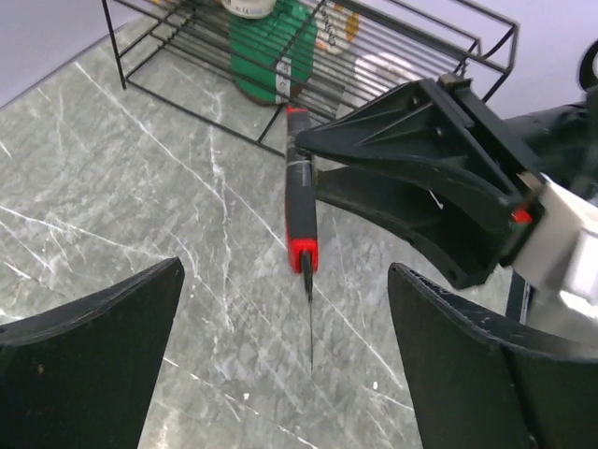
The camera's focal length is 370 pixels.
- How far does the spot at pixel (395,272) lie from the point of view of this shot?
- 5.4 inches
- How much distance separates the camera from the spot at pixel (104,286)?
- 15.5 inches
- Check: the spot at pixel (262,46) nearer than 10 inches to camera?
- no
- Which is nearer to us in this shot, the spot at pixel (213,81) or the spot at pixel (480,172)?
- the spot at pixel (480,172)
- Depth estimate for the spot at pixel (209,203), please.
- 18.4 inches
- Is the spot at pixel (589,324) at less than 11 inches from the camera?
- yes
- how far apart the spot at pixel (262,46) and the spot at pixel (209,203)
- 8.3 inches
